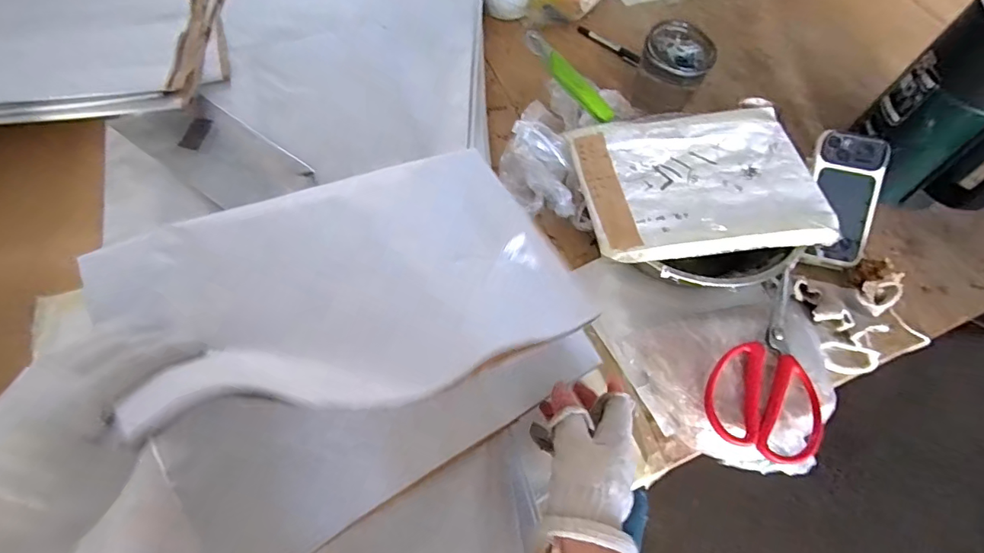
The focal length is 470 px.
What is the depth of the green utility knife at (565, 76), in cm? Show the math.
Opposite edges: (525, 34), (612, 120)
Real span across the line of sight ≈ 13.7 cm
Apparent span = sqrt((612 - 525)^2 + (120 - 34)^2) = 122 px
Distance from the camera = focal length * real span / apparent span = 470 * 13.7 / 122 = 52.8 cm
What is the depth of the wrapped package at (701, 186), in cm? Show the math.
Opposite edges: (583, 195), (812, 174)
Real span across the line of sight ≈ 24.3 cm
Apparent span = sqrt((812 - 583)^2 + (195 - 174)^2) = 230 px
Distance from the camera = focal length * real span / apparent span = 470 * 24.3 / 230 = 49.7 cm
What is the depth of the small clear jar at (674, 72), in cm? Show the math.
Opposite edges: (674, 19), (674, 112)
Real span across the line of sight ≈ 11.9 cm
Apparent span = 112 - 19 = 93 px
Distance from the camera = focal length * real span / apparent span = 470 * 11.9 / 93 = 60.1 cm
